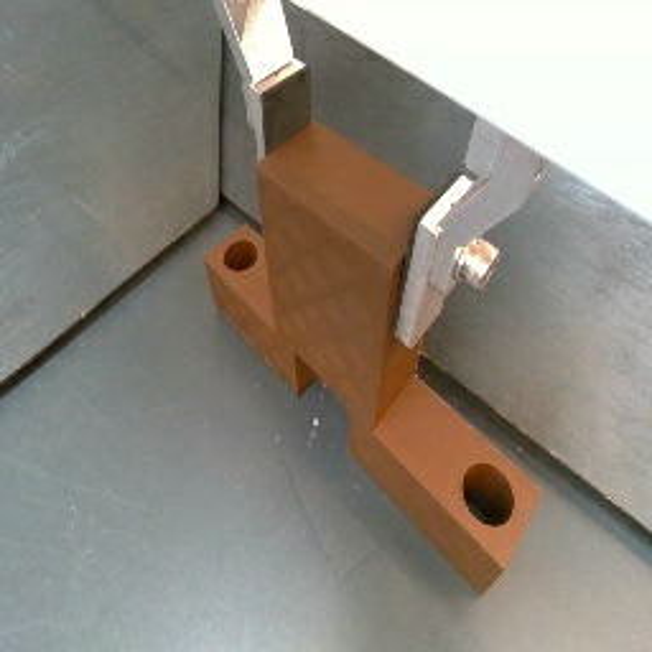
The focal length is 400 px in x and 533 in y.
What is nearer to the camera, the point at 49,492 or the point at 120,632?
the point at 120,632

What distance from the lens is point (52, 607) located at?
164 mm

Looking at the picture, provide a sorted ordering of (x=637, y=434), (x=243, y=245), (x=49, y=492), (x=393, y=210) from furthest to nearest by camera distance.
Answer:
(x=243, y=245) → (x=49, y=492) → (x=637, y=434) → (x=393, y=210)

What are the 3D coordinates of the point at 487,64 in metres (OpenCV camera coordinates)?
(0.028, -0.033, 0.066)

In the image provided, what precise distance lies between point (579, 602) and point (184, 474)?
177 millimetres

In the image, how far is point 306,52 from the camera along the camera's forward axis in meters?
0.26

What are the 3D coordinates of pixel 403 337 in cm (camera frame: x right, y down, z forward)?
(2.9, 0.2, 13.6)

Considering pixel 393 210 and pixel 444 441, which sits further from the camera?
pixel 444 441

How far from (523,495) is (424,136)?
145mm

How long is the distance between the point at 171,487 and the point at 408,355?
4.73 inches

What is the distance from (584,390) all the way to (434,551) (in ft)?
0.28

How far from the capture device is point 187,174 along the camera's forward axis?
27.3 cm

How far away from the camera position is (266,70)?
0.15 meters

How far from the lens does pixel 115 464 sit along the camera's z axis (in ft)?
0.64

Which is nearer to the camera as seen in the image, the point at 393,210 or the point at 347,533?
the point at 393,210

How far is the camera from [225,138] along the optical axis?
28.8 centimetres

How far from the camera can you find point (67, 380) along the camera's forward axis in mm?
221

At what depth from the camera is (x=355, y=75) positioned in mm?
239

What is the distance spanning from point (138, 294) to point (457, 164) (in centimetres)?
19.8

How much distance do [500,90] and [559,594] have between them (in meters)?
0.16

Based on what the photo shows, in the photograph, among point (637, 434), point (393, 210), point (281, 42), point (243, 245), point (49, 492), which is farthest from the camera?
point (243, 245)

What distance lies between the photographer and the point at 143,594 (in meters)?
0.17

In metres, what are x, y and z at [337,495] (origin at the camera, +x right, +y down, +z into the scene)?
(0.009, 0.058, 0.186)
